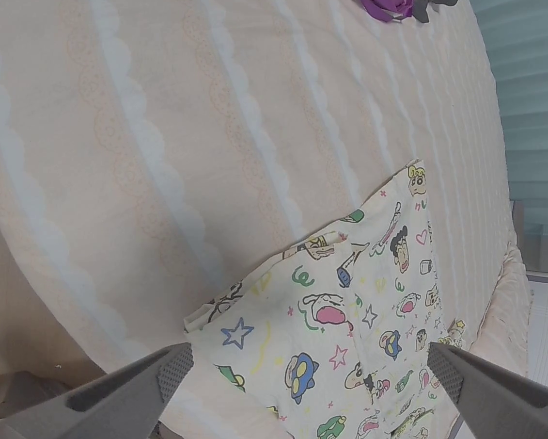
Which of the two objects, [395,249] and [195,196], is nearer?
[195,196]

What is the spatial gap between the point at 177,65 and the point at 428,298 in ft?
1.432

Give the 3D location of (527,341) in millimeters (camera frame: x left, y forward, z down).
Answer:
(-1144, 713, 562)

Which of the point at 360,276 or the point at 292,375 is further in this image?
the point at 360,276

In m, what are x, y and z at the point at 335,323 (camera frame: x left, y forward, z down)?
(-0.055, 0.216, 0.097)

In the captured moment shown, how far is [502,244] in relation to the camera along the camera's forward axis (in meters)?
0.774

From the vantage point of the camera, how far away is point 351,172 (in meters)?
0.242

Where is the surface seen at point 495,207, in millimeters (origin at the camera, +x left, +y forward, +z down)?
(-779, 682, -48)

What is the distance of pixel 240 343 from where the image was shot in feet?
0.536

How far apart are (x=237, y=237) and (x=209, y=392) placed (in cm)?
12.1

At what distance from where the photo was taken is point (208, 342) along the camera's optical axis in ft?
0.496

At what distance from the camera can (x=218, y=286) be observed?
17.2cm

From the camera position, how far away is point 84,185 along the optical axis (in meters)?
0.127

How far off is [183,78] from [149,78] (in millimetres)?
22

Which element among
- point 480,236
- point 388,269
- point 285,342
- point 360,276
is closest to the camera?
point 285,342

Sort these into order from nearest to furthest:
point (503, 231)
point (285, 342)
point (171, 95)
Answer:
point (171, 95) < point (285, 342) < point (503, 231)

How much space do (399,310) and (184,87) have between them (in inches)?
13.64

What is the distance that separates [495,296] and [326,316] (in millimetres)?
926

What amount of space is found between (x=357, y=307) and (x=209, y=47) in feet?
0.887

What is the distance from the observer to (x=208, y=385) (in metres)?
0.165

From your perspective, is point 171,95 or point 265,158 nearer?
point 171,95

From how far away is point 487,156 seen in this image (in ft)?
1.978

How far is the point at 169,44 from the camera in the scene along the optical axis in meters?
0.145
